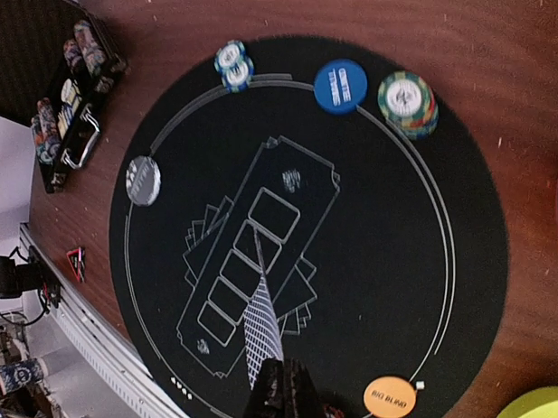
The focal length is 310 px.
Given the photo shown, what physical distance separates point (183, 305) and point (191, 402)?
145mm

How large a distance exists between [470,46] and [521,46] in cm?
4.8

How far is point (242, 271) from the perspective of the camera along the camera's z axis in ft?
0.984

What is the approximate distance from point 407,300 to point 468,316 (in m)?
0.055

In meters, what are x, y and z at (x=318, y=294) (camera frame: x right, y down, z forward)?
(0.035, 0.076, 0.264)

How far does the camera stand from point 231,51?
296 millimetres

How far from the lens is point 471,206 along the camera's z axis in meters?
0.205

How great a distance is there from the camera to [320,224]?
26.2 cm

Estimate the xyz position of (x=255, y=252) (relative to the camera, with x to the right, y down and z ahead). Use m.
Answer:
(-0.023, 0.042, 0.293)

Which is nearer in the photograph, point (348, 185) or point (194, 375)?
point (348, 185)

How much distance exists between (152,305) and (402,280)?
12.07 inches

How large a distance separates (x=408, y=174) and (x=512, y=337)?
0.548 ft

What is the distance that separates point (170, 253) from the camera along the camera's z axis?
346 mm

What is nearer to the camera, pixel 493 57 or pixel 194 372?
pixel 493 57

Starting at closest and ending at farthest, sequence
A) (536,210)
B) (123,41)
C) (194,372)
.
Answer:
(536,210) → (194,372) → (123,41)

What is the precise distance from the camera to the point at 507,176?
0.632 ft

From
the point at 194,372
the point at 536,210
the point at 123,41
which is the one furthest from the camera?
the point at 123,41

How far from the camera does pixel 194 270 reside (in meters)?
0.328

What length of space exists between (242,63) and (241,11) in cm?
7.7

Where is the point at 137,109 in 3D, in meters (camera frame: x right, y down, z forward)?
(-0.196, -0.137, 0.379)

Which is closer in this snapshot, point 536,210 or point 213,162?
point 536,210

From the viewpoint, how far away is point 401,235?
0.759 feet

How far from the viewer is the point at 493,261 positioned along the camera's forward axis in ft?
0.646
